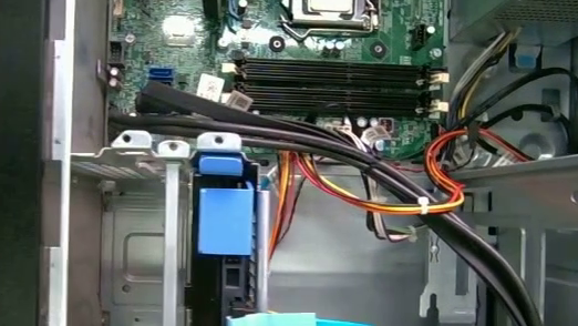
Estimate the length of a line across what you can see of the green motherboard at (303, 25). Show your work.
True size ≈ 24.5 cm
Edge pixels: (110, 25), (443, 25)
Size in pixels = 443 − 110 = 333 px
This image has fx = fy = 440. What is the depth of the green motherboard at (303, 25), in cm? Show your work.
Depth = focal length × true size / size in pixels = 440 × 24.5 / 333 = 32.4 cm
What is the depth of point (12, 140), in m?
0.153
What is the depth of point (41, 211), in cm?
15.4
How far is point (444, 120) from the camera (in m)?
0.316
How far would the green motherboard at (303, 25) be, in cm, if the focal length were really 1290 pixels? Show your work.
Depth = focal length × true size / size in pixels = 1290 × 24.5 / 333 = 94.9 cm
